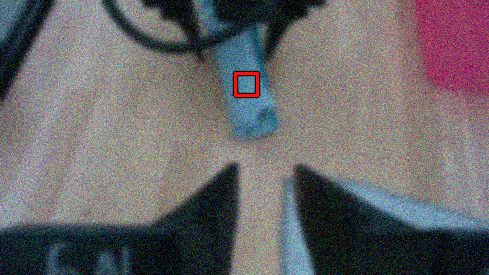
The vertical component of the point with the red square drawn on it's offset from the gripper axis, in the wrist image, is 1.5 cm up.
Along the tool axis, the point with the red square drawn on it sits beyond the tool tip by 18.2 cm.
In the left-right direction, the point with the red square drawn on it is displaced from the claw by 0.8 cm to the left.
